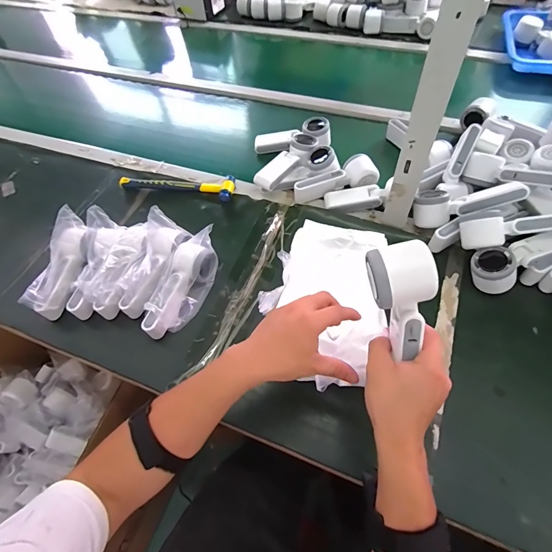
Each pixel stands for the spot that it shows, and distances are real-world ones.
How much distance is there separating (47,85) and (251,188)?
3.615ft

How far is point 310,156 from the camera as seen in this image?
70.0cm

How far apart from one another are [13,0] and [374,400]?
2.114 metres

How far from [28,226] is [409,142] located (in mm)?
766

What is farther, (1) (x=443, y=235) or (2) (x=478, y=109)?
(2) (x=478, y=109)

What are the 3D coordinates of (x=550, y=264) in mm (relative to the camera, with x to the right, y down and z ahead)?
(414, -17, 524)

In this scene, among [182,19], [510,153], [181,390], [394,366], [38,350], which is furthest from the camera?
[182,19]

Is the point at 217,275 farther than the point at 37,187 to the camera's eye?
No

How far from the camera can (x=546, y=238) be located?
0.529 meters

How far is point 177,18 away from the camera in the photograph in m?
1.230

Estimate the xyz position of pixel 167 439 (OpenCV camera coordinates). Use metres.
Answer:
(-0.111, 0.168, 0.356)

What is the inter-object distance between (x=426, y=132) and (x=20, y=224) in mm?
799

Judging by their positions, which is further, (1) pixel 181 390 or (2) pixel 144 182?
(2) pixel 144 182

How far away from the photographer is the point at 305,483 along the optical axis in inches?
23.51

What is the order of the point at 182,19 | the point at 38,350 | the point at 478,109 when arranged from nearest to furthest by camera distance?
the point at 478,109, the point at 38,350, the point at 182,19

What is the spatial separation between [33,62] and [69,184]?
33.05 inches

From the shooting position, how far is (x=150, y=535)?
89.3 cm

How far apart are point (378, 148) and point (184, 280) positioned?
22.32 inches

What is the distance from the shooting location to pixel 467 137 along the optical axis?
626 millimetres

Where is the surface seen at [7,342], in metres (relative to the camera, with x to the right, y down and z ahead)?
(-0.606, 0.150, 0.782)

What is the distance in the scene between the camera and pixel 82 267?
0.589 m

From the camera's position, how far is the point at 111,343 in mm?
570

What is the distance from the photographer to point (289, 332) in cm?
36.8
